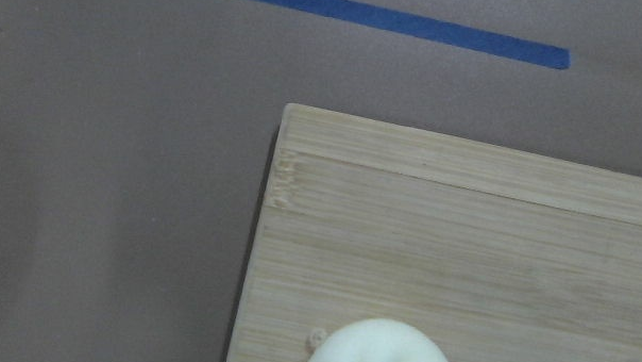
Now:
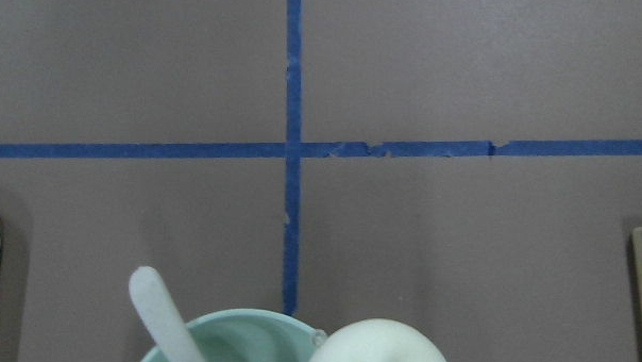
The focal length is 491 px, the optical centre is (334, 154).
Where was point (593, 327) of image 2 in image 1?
[192, 228]
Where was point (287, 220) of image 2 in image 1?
out of view
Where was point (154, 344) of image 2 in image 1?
out of view
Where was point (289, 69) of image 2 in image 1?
out of view
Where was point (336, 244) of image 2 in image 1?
out of view
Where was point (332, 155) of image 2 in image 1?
out of view
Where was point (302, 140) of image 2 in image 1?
out of view
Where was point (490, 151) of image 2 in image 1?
out of view
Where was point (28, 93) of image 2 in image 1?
out of view
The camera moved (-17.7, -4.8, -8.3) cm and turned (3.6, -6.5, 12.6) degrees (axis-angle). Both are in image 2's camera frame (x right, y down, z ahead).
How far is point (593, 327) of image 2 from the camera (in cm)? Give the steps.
In image 1: (192, 228)
Lens distortion: small
Without the rotation = (192, 228) rotated by (-3.6, 6.5, -12.6) degrees = (271, 281)
Shift in x = 271 - 593 = -322 px
Pixels from centre = 271 - 334 = -63 px
Depth = (focal length * move right - pixels from centre * move ahead) / shift = (491 * (-17.7) - (-63) * (-8.3)) / (-322) = (-8690.7 - 522.9) / (-322) = -9213.6 / (-322) = 28.6 cm
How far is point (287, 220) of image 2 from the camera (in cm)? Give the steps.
In image 1: out of view, so can't triangulate
Depth by eye ~ 31.3 cm
